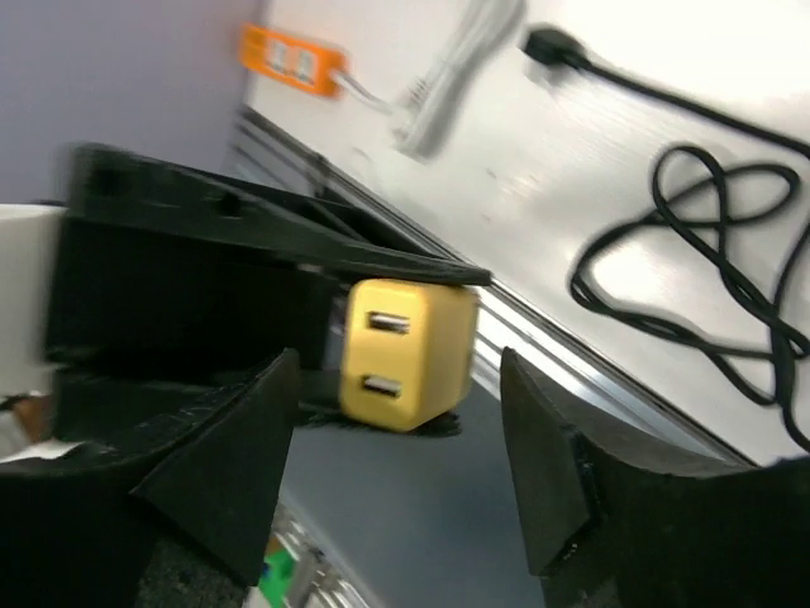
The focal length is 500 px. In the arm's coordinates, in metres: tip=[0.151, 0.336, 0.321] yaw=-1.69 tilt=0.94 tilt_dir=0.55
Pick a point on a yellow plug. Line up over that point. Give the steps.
Yellow plug: at (409, 329)
Going straight down, the gripper lands at: (397, 363)
Error right in the picture ≈ 0.009 m
Error up in the picture ≈ 0.013 m
Picture right, in the arm's axes = (cos(yaw), sin(yaw)) = (cos(-1.69), sin(-1.69)) = (-0.119, -0.993)
Picture up, in the arm's axes = (-sin(yaw), cos(yaw)) = (0.993, -0.119)
Move = error right × picture right + error up × picture up = 0.009 × (-0.119, -0.993) + 0.013 × (0.993, -0.119) = (0.012, -0.010) m
Goal = tip + move = (0.151, 0.336) + (0.012, -0.010) = (0.163, 0.326) m
Length of the move = √(0.012² + (-0.010)²) = 0.016 m
Lined up before the move (within 0.02 m)? 0.016 < 0.02, so yes
